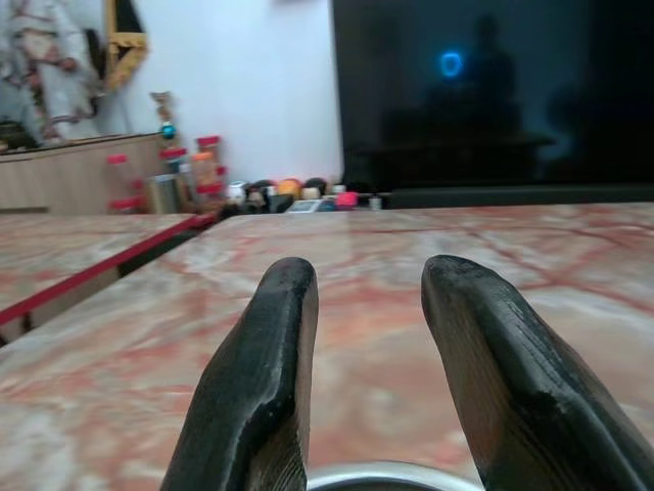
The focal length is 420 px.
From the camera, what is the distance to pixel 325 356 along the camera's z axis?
0.37 meters

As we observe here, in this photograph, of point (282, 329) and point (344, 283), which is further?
point (344, 283)

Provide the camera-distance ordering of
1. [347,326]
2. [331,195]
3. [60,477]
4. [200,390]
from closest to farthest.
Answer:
[200,390], [60,477], [347,326], [331,195]

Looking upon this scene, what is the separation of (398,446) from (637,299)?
309mm

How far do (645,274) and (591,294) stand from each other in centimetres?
8.7

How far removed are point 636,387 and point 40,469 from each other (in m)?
0.42

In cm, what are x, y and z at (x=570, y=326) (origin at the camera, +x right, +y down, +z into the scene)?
(22.3, 7.9, 37.2)

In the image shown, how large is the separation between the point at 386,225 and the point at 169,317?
0.44 metres

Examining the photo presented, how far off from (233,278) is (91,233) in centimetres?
53.4

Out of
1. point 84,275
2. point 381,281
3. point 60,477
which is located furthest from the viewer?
point 84,275

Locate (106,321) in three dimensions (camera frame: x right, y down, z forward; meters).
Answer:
(-0.263, 0.099, 0.492)

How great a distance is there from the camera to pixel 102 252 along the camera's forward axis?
0.79 metres

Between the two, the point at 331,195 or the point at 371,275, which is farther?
the point at 331,195

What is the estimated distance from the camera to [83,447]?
295mm

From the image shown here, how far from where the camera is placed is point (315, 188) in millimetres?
1571

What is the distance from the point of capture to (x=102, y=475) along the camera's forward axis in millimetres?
269

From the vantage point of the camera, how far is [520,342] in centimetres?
6.3

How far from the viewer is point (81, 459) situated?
0.930 feet

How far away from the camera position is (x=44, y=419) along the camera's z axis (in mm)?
330

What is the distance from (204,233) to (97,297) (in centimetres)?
29.5

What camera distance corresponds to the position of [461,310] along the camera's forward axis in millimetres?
76

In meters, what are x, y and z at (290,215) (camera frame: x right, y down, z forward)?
(-0.078, -0.053, 0.908)
